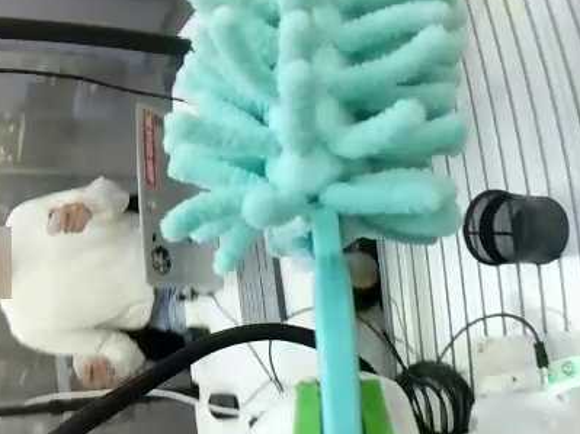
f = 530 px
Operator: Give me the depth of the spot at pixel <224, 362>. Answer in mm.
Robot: That's 1025 mm.
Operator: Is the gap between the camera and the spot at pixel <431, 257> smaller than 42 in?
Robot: yes
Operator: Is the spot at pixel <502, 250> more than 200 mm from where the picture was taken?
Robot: yes
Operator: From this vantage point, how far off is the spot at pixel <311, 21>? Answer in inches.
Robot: Maybe 5.3 in.
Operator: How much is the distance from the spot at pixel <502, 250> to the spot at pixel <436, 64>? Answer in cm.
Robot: 44.1 cm or so.
